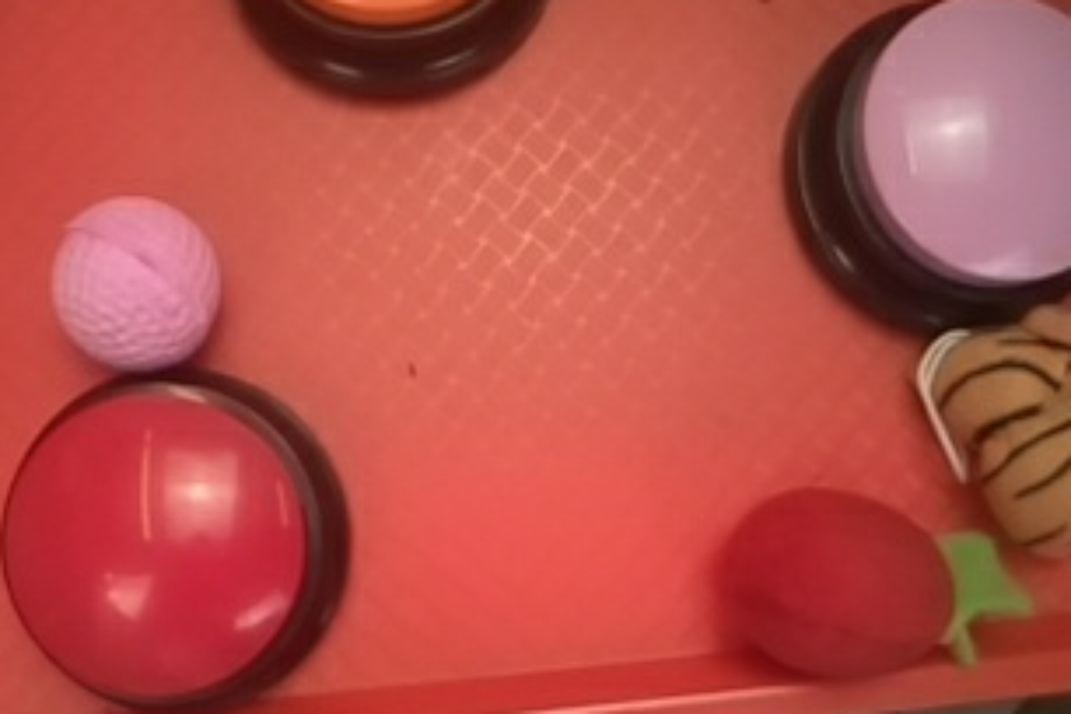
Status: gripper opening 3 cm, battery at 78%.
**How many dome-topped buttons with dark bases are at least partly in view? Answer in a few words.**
Three buttons

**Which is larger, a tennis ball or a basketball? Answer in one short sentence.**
A basketball is larger than a tennis ball.

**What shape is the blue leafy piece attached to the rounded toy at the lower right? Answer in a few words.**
It's green, not blue, and pointed

**Width across the small light-pink dimpled ball near (x=134, y=285), please. [cm] Tell me briefly.**
3.8 centimeters, roughly.

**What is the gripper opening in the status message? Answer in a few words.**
3 cm

**how wide the thing near (x=834, y=582) is? [cm] Tell me briefly.**
About 5.7 centimeters.

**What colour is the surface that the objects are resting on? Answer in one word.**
Red

